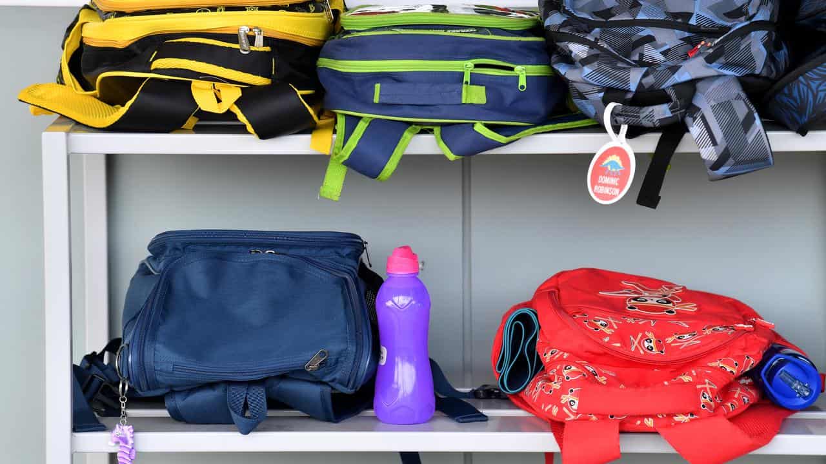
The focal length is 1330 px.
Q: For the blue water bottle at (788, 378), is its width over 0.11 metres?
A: no
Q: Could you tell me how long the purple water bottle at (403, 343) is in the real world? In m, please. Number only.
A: 0.21
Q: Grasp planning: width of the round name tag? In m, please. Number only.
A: 0.05
